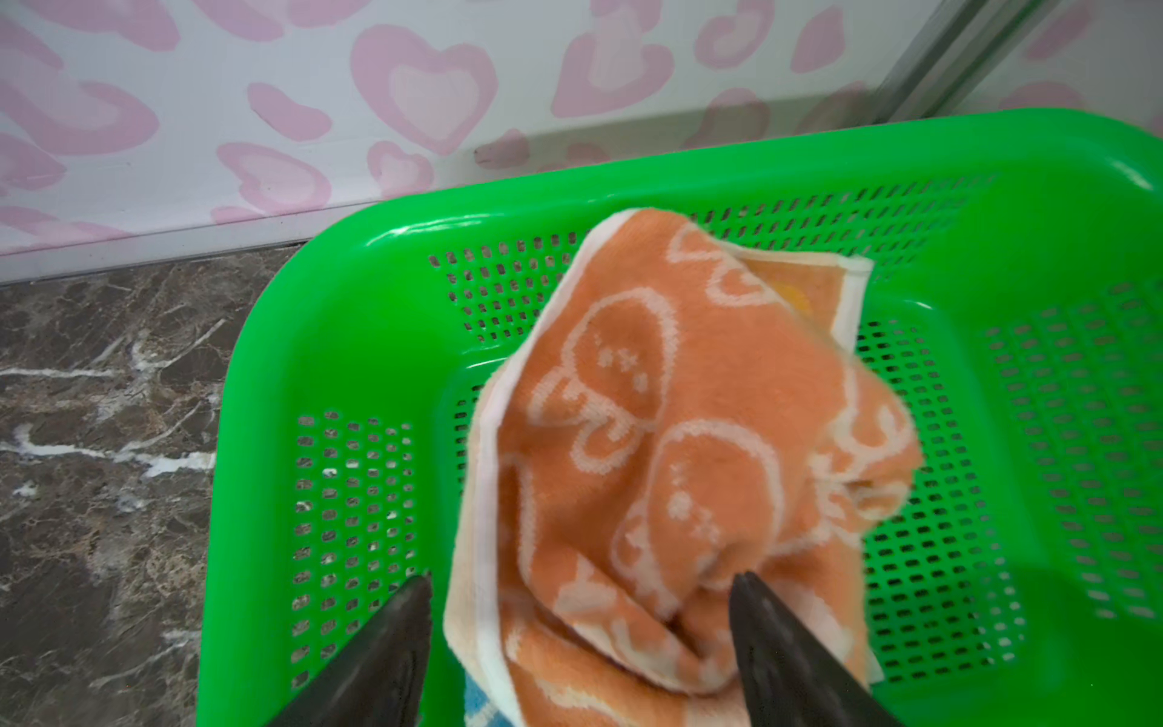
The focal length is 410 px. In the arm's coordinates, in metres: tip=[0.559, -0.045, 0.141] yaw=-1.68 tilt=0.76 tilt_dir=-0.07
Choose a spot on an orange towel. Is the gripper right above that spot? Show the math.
Orange towel: pixel (688, 354)
Where the gripper would land: (581, 538)
Offset right in the picture ≈ 0.039 m
Offset up in the picture ≈ 0.066 m
Picture right, in the arm's axes = (cos(yaw), sin(yaw)) = (cos(-1.68), sin(-1.68)) = (-0.109, -0.994)
Picture up, in the arm's axes = (-sin(yaw), cos(yaw)) = (0.994, -0.109)
Move = offset right × picture right + offset up × picture up = 0.039 × (-0.109, -0.994) + 0.066 × (0.994, -0.109) = (0.061, -0.046) m
New position = tip + move = (0.559, -0.045) + (0.061, -0.046) = (0.620, -0.091) m
Distance to move = √(0.061² + (-0.046)²) = 0.076 m
Lined up (within 0.02 m)? 0.076 ≥ 0.02, so no
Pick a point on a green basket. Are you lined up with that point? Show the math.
Green basket: pixel (1003, 213)
Where the gripper would land: (581, 538)
Offset right in the picture ≈ 0.189 m
Offset up in the picture ≈ 0.132 m
Picture right, in the arm's axes = (cos(yaw), sin(yaw)) = (cos(-1.68), sin(-1.68)) = (-0.109, -0.994)
Picture up, in the arm's axes = (-sin(yaw), cos(yaw)) = (0.994, -0.109)
Move = offset right × picture right + offset up × picture up = 0.189 × (-0.109, -0.994) + 0.132 × (0.994, -0.109) = (0.111, -0.202) m
New position = tip + move = (0.559, -0.045) + (0.111, -0.202) = (0.670, -0.247) m
Distance to move = √(0.111² + (-0.202)²) = 0.230 m
Lined up (within 0.02 m)? 0.230 ≥ 0.02, so no
